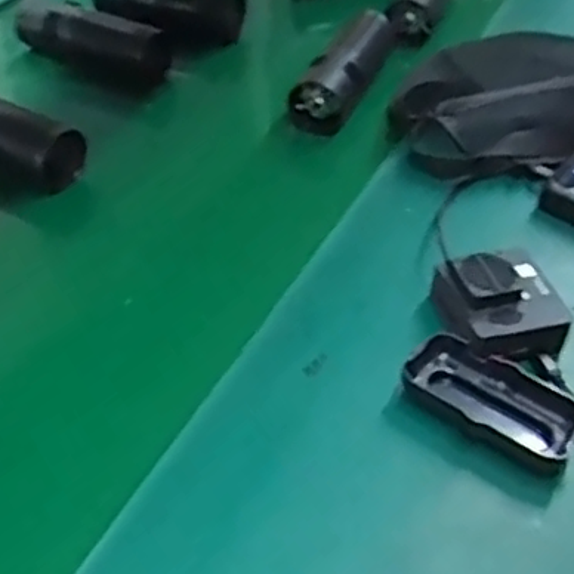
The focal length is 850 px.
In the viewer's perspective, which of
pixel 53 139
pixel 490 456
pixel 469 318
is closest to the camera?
pixel 490 456

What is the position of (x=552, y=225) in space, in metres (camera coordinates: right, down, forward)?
(0.222, -0.052, 0.713)

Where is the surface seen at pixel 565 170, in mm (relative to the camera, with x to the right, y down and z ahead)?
(240, -100, 732)

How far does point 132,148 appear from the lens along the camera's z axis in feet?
2.668

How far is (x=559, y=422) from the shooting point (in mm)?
547

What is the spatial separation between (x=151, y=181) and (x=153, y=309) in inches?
4.99

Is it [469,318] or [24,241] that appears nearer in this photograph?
[469,318]

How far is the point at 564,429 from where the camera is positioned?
54.6cm

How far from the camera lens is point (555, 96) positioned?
0.802m

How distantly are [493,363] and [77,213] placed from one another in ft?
1.335

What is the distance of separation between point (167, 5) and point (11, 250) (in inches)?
13.78

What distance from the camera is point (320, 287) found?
2.125 feet

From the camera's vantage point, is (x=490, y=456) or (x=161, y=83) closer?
(x=490, y=456)

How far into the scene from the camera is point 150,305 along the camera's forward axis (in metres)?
0.764

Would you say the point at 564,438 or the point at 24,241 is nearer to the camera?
the point at 564,438

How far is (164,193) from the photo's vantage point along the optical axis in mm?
797

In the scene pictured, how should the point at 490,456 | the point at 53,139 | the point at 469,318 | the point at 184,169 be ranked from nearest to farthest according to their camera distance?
1. the point at 490,456
2. the point at 469,318
3. the point at 53,139
4. the point at 184,169

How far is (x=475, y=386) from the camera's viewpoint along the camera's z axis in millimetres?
567

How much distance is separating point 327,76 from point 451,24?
0.367m

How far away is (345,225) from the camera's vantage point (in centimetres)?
70.6

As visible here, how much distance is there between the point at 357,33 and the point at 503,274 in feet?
1.222

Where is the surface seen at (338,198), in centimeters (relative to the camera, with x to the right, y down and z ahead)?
(4.6, -7.9, 76.3)

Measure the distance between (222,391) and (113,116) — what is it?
1.219 ft
